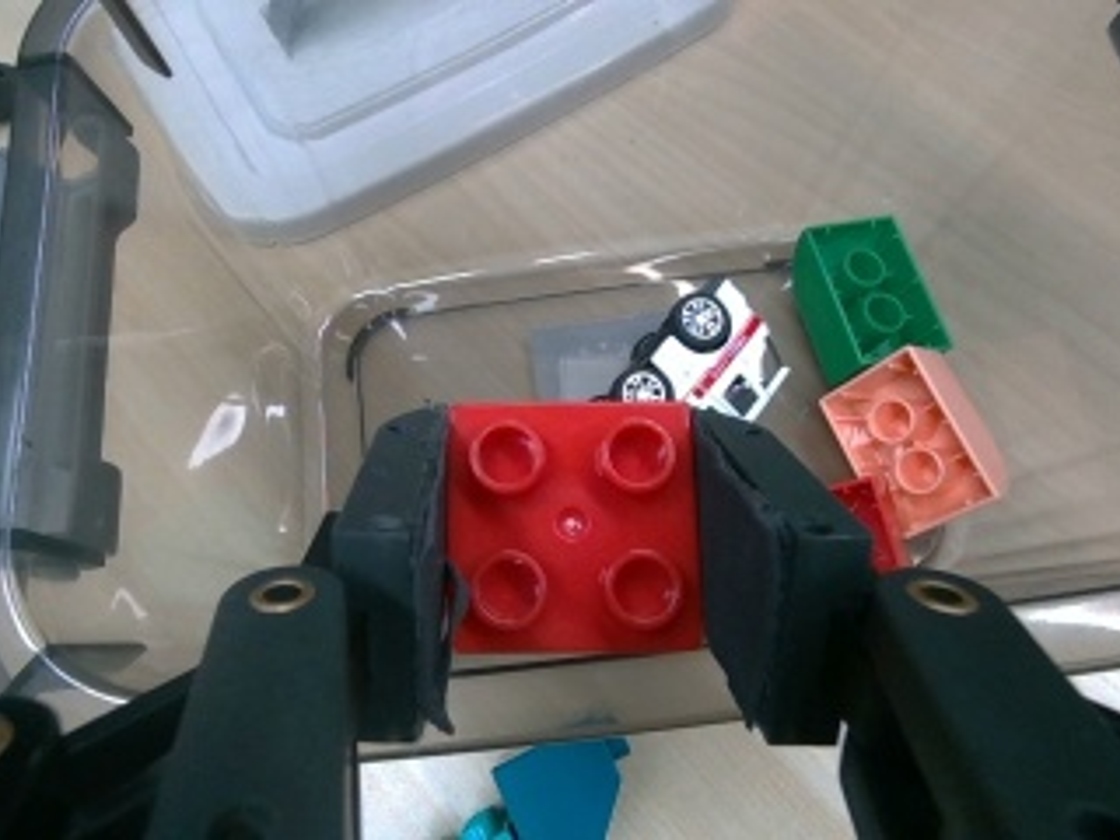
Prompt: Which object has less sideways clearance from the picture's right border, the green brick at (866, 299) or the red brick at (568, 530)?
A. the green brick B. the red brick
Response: A. the green brick

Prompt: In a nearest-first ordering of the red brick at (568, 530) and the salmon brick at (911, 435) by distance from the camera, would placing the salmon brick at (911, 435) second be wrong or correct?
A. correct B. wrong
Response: A. correct

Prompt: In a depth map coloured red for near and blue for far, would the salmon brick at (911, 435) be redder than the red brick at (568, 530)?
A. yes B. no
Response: B. no

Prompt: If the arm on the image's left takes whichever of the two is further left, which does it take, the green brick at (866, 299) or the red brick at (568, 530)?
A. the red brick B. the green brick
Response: A. the red brick

